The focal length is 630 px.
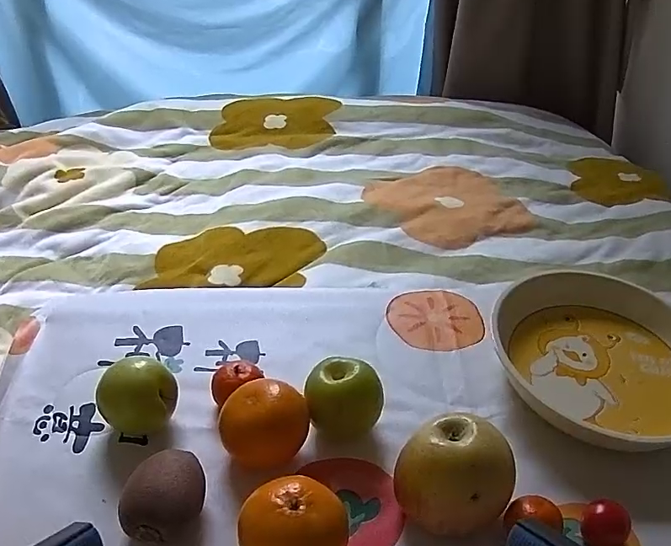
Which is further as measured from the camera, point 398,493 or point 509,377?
point 509,377

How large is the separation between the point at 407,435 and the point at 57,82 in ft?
5.336

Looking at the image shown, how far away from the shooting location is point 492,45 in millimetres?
1545

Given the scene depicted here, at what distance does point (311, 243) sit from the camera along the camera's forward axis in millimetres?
949

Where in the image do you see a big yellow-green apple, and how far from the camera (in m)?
[455, 475], 0.326 m

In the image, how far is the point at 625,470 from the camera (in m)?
0.391

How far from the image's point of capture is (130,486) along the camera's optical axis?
33.5 cm

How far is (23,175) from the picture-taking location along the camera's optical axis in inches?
44.19

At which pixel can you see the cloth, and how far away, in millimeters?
[610,475], 387 millimeters

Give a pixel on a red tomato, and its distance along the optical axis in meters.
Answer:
[606,526], 0.332 meters

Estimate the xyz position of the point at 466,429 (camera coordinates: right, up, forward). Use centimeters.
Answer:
(7.6, -8.8, 34.8)

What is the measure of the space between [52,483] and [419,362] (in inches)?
11.15

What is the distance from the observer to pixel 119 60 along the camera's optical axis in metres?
1.628

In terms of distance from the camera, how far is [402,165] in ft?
3.887

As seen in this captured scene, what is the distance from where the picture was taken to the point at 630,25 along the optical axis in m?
1.446

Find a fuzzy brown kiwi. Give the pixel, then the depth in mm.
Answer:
[162, 496], 328 mm

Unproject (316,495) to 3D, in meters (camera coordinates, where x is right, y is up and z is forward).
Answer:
(-0.009, -0.117, 0.318)

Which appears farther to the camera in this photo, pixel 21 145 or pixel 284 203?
pixel 21 145

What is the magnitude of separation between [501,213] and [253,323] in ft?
2.180

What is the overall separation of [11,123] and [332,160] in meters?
1.044

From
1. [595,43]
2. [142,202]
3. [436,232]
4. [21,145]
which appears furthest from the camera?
[595,43]

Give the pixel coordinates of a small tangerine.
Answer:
(535, 513)
